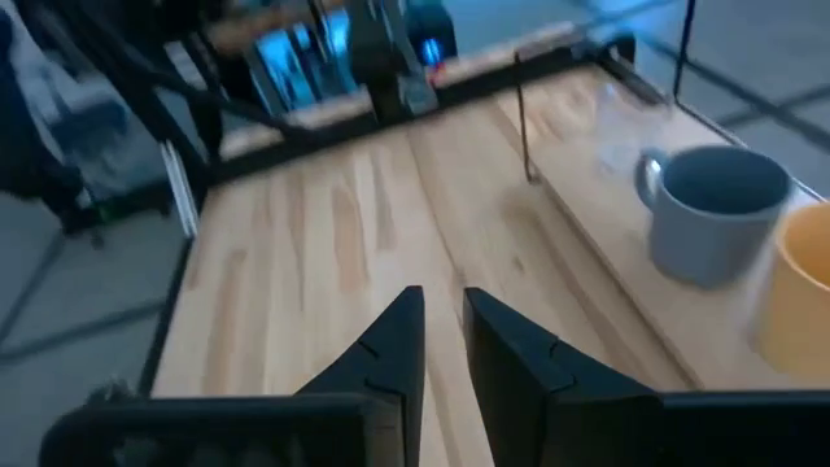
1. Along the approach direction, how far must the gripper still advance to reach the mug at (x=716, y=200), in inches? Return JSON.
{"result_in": 10.2}
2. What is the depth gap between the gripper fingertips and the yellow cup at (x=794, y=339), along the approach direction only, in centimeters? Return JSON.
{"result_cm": 12.9}
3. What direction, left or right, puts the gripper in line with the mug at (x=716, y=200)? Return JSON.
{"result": "right"}
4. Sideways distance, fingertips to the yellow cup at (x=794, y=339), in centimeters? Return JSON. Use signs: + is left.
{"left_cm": -22.9}
